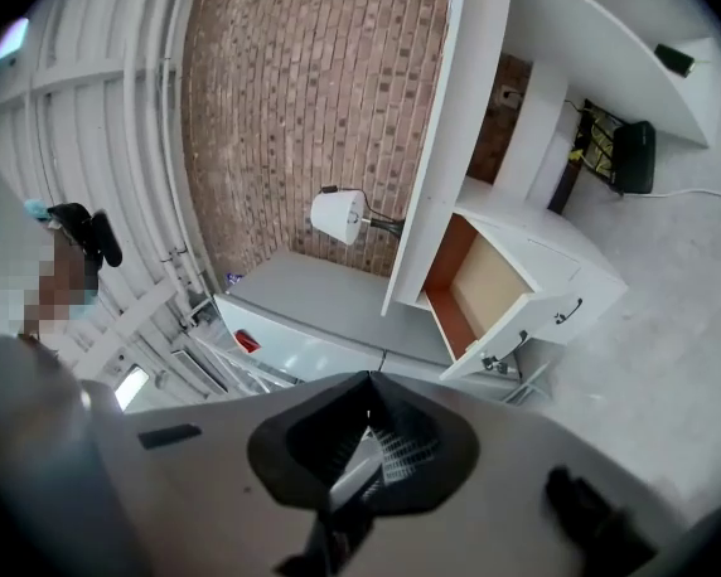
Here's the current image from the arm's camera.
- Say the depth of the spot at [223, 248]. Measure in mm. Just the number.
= 1590
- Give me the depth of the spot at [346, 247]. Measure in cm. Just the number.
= 120.5
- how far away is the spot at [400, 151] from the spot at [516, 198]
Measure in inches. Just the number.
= 22.1
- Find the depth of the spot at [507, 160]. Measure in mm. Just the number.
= 518
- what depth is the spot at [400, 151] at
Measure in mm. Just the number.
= 774
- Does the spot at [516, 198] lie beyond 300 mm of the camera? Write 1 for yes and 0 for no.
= 1
